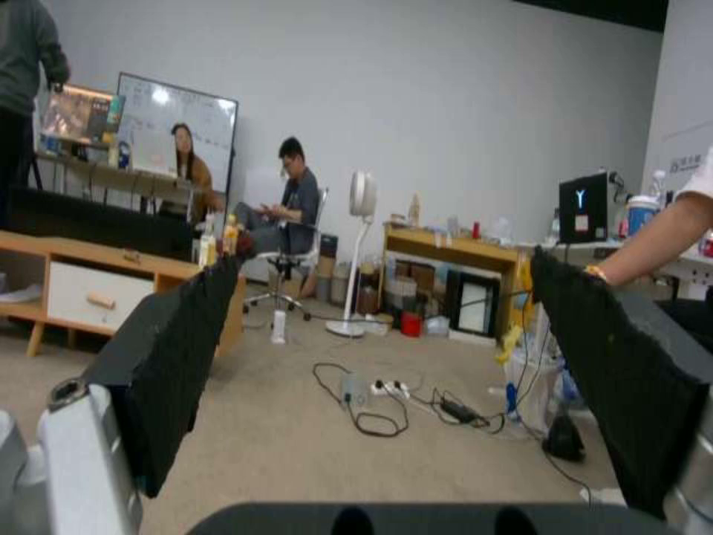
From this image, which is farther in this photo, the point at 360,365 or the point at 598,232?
the point at 360,365

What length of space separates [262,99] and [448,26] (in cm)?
238.4

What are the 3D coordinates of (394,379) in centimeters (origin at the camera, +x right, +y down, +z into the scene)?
(20.7, 50.0, 213.3)

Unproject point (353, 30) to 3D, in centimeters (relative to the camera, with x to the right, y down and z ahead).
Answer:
(-7.1, -216.9, 443.0)

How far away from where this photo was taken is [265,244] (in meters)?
2.694

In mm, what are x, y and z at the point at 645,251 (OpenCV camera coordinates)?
(665, -25, 841)

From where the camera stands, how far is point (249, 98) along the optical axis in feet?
14.628

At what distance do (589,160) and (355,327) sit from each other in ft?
11.711

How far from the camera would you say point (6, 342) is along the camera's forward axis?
5.354 feet

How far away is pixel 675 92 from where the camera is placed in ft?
10.683

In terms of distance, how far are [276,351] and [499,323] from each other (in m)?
2.399

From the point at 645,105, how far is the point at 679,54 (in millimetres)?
1446

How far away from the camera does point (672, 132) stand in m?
3.235

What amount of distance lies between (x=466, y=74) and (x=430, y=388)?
3.412m

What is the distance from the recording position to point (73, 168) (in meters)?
2.701

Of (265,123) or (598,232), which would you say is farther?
(265,123)

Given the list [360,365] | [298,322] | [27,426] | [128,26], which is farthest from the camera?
[128,26]

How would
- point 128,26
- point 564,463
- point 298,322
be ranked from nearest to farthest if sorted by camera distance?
point 564,463
point 298,322
point 128,26

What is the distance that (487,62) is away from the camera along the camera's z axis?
445.1cm

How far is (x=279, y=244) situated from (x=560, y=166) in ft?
11.988

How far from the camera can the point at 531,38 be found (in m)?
4.447

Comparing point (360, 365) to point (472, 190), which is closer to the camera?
point (360, 365)

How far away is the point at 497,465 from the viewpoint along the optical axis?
4.716 feet
